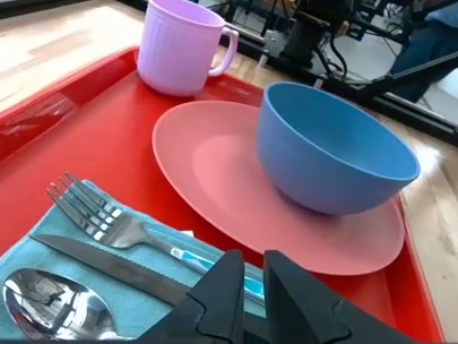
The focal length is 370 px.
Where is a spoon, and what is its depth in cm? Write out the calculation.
Pixel: (59, 304)
Edges: (5, 303), (105, 303)
Apparent span = 105 - 5 = 100 px
Real span ≈ 4.7 cm
Depth = focal length × real span / apparent span = 370 × 4.7 / 100 = 17.4 cm
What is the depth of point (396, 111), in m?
0.680
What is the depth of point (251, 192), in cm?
32.7
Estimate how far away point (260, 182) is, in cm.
34.3
